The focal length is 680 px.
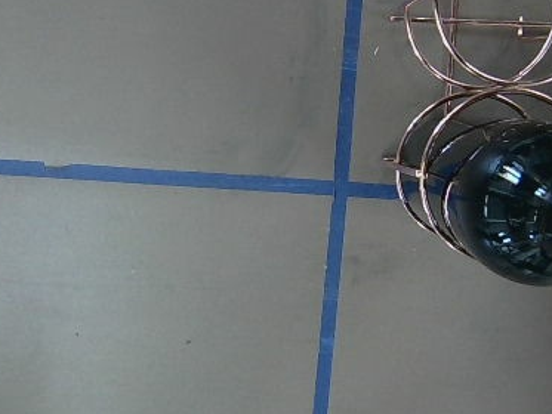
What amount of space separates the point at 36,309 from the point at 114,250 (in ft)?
0.21

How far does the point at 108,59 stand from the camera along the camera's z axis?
430mm

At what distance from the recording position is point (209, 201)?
17.52 inches

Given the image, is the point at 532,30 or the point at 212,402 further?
the point at 212,402

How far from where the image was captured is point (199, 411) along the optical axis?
0.47 meters

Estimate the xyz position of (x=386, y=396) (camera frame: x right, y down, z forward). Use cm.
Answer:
(7.6, 13.0, 46.8)

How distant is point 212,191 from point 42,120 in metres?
0.12

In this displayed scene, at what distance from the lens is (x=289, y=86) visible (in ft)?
1.43

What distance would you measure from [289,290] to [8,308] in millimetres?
185

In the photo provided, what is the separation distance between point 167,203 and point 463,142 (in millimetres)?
202

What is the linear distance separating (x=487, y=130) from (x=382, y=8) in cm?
14.7

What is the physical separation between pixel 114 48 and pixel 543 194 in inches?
10.95

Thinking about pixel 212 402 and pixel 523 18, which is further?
pixel 212 402

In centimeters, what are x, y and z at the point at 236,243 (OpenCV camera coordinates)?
(-2.6, 2.4, 44.9)

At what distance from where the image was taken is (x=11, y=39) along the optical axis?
42.7 centimetres

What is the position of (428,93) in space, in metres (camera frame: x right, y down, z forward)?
(0.098, -0.073, 0.437)

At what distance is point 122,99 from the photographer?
434mm

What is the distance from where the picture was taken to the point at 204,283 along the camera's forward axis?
0.45 meters

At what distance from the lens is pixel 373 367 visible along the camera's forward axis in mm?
464

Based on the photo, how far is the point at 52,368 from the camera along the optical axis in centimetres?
46.0

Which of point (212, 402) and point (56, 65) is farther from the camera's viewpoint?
point (212, 402)
